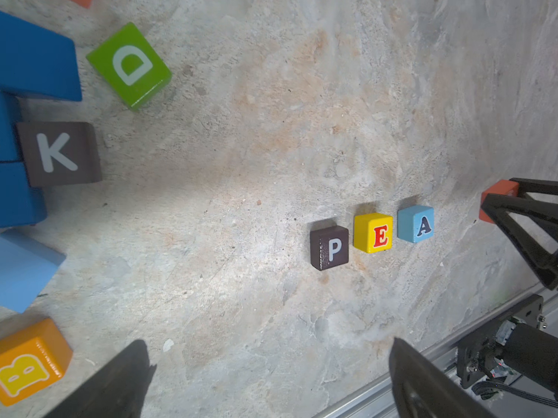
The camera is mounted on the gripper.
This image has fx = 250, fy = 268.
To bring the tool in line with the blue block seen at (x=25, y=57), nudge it left.
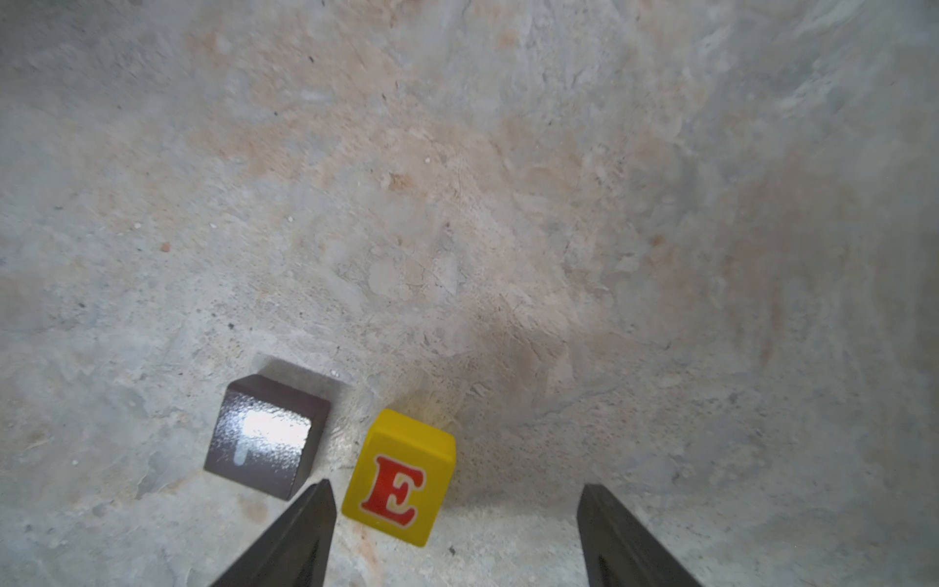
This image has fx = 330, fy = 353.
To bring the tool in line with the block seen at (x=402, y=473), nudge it left.
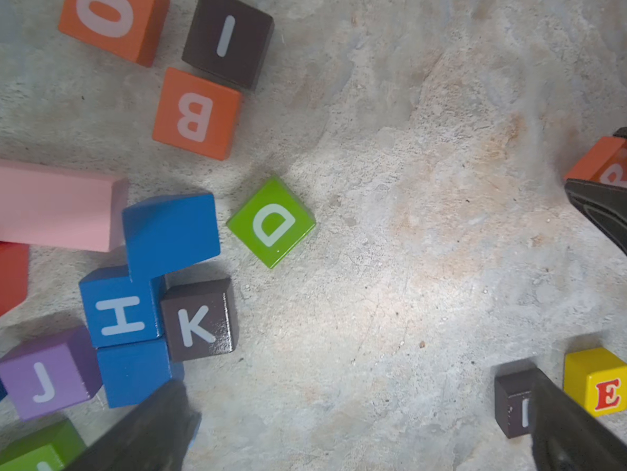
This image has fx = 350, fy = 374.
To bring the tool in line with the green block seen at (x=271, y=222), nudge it left.
